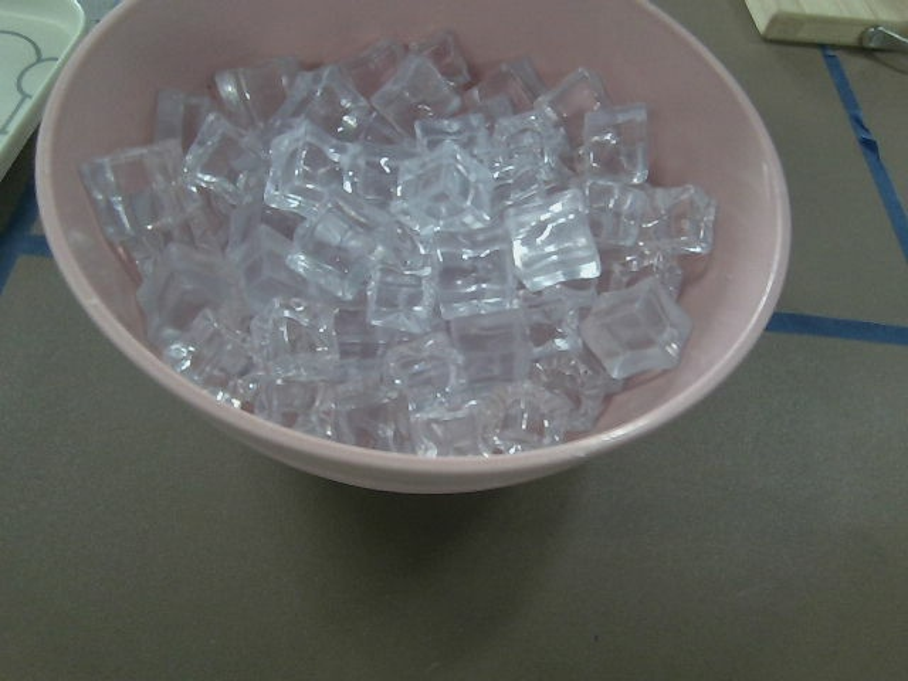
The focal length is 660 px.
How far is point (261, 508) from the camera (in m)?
0.223
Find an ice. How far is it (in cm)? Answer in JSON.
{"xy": [634, 329], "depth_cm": 20.0}
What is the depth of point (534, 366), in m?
0.199
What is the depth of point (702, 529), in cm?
24.0
